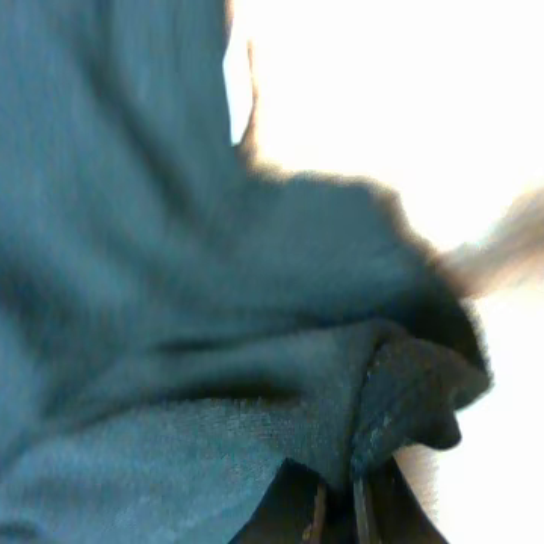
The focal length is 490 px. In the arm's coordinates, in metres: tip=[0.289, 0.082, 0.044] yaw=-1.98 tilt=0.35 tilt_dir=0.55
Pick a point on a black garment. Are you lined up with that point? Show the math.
Black garment: at (159, 325)
Where the gripper would land: (390, 350)
Error right in the picture ~ -0.077 m
Error up in the picture ~ 0.002 m
Picture right, in the arm's axes = (cos(yaw), sin(yaw)) = (cos(-1.98), sin(-1.98)) = (-0.398, -0.917)
Picture up, in the arm's axes = (-sin(yaw), cos(yaw)) = (0.917, -0.398)
Move = error right * picture right + error up * picture up = -0.077 * (-0.398, -0.917) + 0.002 * (0.917, -0.398) = (0.032, 0.070) m
New position = tip + move = (0.289, 0.082) + (0.032, 0.070) = (0.321, 0.152) m
Distance to move = sqrt(0.032**2 + 0.070**2) = 0.077 m
Lined up (within 0.02 m)? 0.077 >= 0.02, so no
